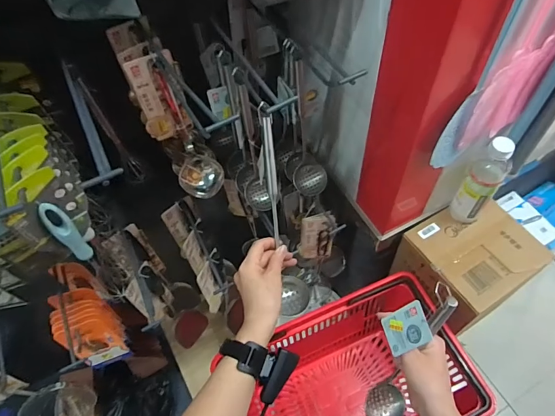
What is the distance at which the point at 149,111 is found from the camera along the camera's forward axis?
60.0 centimetres

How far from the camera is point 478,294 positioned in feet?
2.17

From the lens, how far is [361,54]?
0.57 m

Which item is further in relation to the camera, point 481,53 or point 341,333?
point 341,333

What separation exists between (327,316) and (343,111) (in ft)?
1.38

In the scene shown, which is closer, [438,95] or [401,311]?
[401,311]

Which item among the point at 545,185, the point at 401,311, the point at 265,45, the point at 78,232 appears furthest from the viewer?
the point at 545,185

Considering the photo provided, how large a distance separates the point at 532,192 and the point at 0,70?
4.121 feet

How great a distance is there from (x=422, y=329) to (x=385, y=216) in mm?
339

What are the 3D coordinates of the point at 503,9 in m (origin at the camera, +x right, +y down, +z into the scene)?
(0.258, -0.223, 0.411)

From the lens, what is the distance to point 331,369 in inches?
36.27

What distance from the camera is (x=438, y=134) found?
524mm

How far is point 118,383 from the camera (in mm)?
1216

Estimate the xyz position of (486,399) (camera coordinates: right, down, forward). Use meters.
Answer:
(0.399, 0.365, 0.635)

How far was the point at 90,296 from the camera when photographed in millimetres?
745

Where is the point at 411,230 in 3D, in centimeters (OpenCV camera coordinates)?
(28.9, 4.9, 76.0)

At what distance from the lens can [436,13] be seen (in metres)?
0.41

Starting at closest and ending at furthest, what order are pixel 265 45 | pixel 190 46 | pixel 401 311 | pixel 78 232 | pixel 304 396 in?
pixel 401 311, pixel 78 232, pixel 190 46, pixel 265 45, pixel 304 396

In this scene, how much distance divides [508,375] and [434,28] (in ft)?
4.46

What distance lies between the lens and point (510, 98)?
53.9 cm

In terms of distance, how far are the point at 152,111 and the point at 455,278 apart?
0.61 meters

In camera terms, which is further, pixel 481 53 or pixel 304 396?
pixel 304 396

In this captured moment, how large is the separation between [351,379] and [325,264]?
1.008 feet
